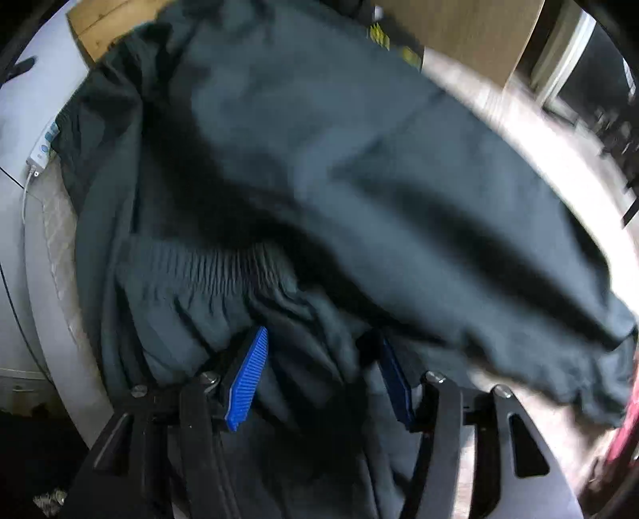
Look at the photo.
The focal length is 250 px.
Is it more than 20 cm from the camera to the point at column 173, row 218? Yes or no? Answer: No
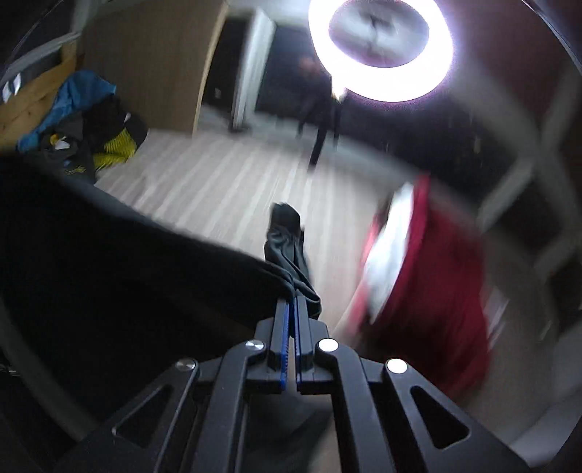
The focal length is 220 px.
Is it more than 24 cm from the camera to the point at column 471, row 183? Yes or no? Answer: Yes
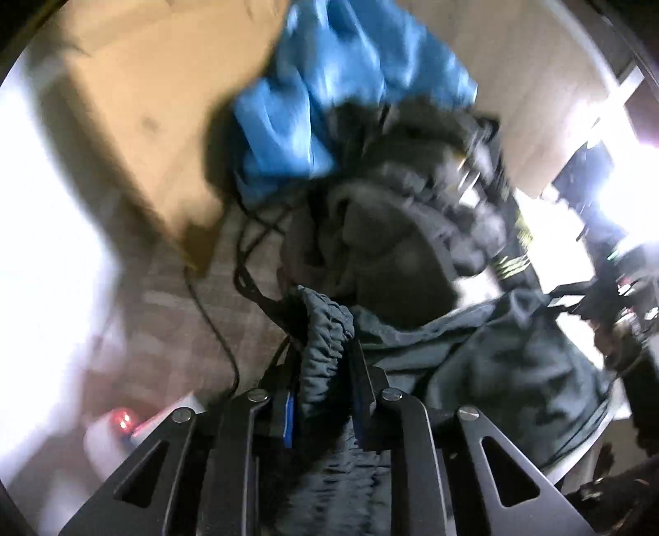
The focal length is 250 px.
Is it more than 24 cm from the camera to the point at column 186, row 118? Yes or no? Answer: No
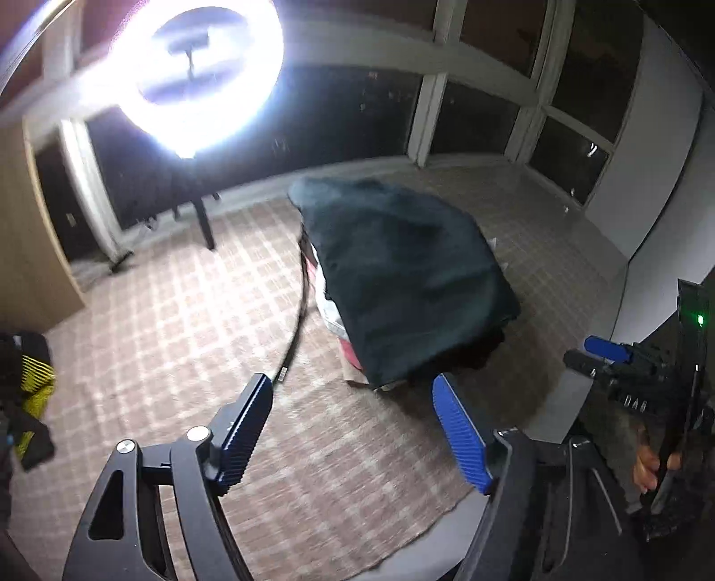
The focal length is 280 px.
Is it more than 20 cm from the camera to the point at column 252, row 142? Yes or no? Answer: Yes
